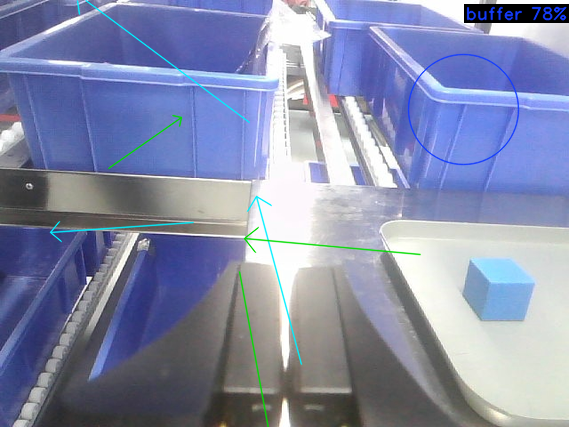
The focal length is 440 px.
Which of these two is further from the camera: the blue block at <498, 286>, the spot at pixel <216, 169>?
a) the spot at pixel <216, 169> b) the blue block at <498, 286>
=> a
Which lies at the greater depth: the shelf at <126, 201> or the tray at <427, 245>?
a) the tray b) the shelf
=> b
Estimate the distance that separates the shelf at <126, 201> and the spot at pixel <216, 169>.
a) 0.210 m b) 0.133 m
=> b
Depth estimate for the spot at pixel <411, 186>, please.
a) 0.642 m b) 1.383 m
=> a
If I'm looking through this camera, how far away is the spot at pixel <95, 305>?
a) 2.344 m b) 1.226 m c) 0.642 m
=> b
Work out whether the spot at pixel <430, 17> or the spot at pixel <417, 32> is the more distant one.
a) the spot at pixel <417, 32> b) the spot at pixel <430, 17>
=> b
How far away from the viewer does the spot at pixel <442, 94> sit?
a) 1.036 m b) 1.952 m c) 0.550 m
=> c
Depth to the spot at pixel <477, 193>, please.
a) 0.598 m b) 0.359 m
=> a
